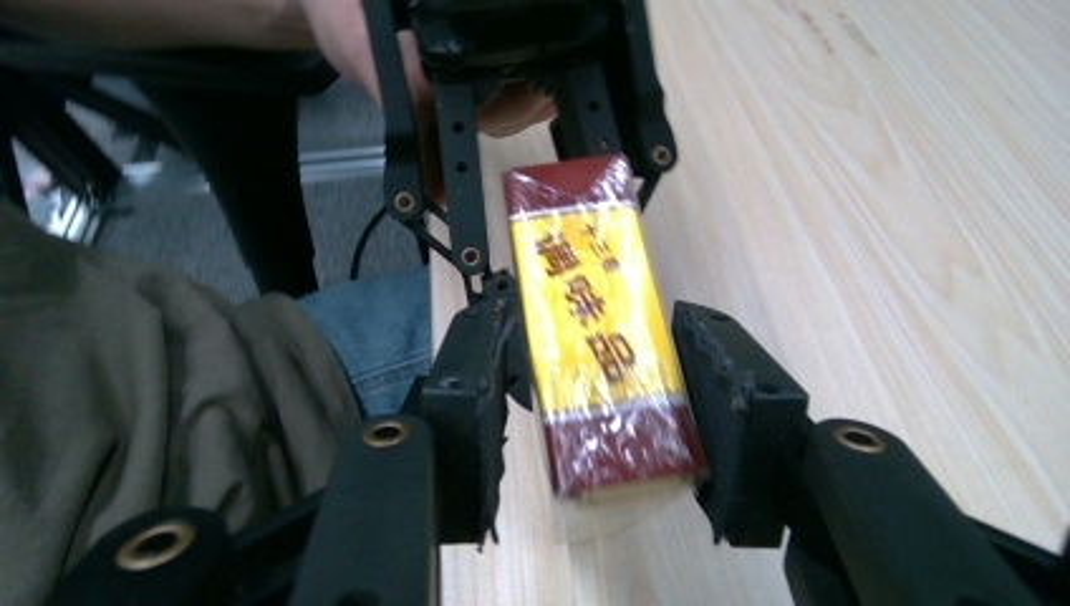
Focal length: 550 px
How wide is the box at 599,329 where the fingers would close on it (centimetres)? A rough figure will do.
About 2 centimetres, judging by the image.
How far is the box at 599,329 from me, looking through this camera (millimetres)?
Somewhere near 89 millimetres.
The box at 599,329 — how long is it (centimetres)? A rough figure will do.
Roughly 6 centimetres at its longest.
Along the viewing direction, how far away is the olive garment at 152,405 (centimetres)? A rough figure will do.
Its depth is about 25 centimetres.
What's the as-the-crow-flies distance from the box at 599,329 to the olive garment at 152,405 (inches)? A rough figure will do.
The distance is about 10 inches.
